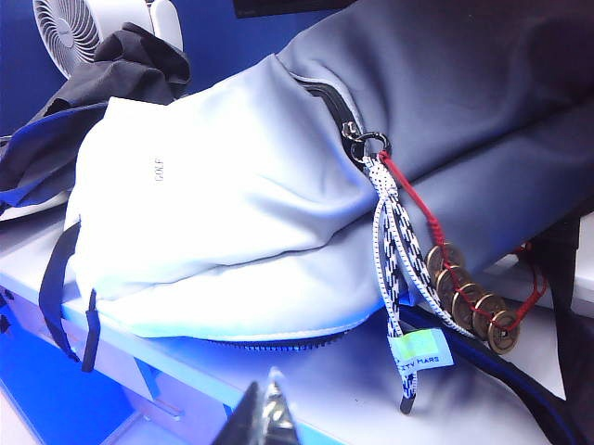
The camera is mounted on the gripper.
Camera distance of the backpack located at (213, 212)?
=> 284 mm
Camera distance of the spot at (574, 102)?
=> 239 mm
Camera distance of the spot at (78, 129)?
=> 482 mm
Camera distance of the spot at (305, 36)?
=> 358 mm
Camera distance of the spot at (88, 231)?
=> 323 mm
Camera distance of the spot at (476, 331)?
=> 229 mm
